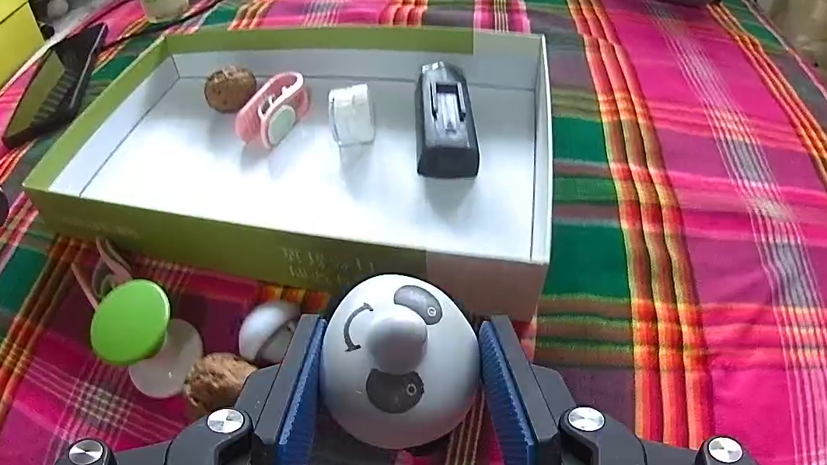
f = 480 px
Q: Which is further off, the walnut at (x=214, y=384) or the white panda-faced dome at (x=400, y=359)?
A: The walnut
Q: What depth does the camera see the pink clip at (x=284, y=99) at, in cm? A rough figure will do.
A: Approx. 24 cm
